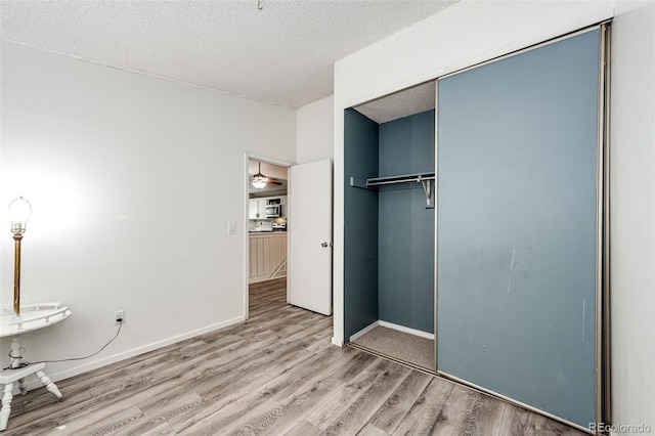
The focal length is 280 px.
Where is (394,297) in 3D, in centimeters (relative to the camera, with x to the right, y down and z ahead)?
(76, 90, 315)

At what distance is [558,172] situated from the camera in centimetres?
169

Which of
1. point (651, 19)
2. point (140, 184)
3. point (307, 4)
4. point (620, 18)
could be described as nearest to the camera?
point (651, 19)

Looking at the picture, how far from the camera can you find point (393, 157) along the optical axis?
3156 mm

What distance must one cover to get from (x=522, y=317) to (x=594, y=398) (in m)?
0.51

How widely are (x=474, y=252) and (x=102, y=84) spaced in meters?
3.50

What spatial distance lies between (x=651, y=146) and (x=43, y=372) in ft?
12.9

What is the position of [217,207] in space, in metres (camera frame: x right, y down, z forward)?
(-1.30, -0.13, 3.29)

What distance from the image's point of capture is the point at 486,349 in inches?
77.2

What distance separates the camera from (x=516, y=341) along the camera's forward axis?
1.84 metres

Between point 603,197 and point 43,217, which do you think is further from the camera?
point 43,217

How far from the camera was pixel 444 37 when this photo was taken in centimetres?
212

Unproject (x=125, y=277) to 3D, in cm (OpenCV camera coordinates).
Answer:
(-193, 57, 265)

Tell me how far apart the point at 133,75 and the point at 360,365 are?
3472mm

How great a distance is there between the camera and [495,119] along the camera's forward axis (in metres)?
1.91

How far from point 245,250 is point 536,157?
306 centimetres

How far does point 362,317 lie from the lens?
3023mm

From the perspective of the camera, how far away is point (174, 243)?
2963mm

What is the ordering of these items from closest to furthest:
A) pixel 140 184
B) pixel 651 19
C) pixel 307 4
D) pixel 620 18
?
pixel 651 19
pixel 620 18
pixel 307 4
pixel 140 184

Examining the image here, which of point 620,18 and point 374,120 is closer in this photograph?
point 620,18

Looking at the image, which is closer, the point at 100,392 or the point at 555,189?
the point at 555,189

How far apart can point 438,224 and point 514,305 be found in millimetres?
725

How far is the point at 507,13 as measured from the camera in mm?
1852
